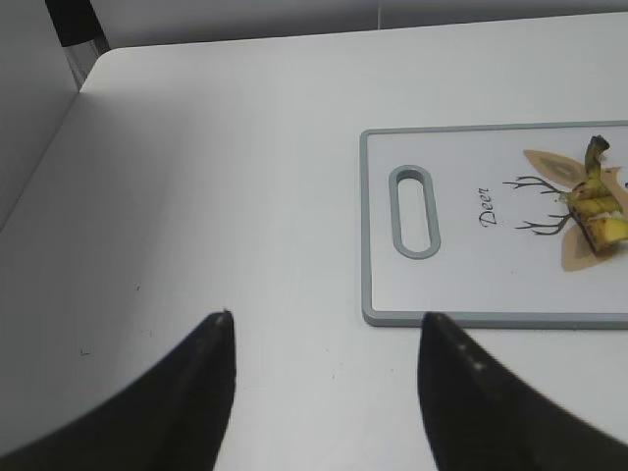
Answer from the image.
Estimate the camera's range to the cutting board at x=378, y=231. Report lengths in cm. 42.9
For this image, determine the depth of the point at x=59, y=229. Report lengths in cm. 46.5
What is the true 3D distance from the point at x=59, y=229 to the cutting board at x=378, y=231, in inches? 11.9
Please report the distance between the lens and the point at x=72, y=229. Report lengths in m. 0.464
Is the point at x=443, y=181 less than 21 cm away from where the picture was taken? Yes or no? No
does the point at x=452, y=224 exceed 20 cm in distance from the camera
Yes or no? Yes
